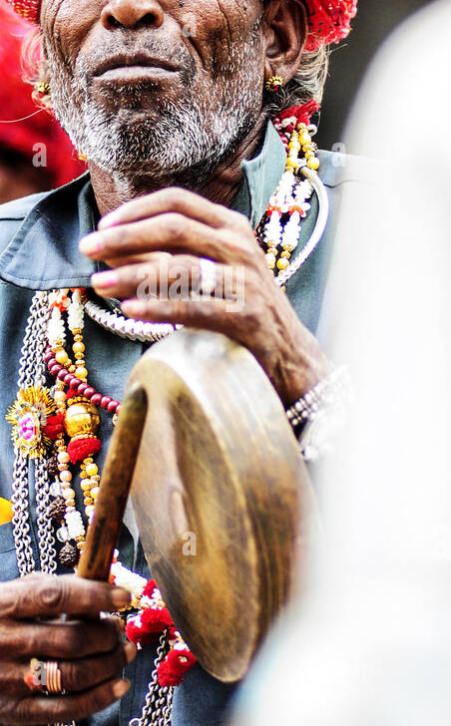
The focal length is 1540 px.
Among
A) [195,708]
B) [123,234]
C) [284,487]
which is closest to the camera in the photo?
[284,487]

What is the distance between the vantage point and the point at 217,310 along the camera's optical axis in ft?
6.32

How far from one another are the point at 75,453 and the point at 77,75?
2.12 feet

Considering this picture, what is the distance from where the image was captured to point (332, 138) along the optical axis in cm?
378

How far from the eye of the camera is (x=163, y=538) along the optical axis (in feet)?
6.45

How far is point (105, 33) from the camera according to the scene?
255 centimetres

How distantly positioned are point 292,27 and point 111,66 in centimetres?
41

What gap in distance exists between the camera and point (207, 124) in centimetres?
255

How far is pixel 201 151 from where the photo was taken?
2556 millimetres

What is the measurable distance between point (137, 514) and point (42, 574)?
0.53 feet

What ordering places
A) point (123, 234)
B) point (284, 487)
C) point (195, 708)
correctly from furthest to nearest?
point (195, 708) > point (123, 234) > point (284, 487)

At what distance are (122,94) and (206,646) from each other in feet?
3.34

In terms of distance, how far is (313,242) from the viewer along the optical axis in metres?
2.51

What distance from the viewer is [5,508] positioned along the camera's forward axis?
8.23 feet

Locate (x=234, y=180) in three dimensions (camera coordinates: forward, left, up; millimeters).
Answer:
(2646, -16, 315)

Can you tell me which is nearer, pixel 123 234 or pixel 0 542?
pixel 123 234

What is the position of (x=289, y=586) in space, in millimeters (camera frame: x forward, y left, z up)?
(1601, -66, -232)

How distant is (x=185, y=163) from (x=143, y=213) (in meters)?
0.62

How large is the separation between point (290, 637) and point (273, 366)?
1056 mm

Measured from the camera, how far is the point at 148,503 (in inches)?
78.7

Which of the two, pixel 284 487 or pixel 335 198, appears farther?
pixel 335 198

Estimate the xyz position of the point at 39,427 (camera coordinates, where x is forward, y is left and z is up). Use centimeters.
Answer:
(249, 30, -10)

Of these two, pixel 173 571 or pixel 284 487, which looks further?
pixel 173 571
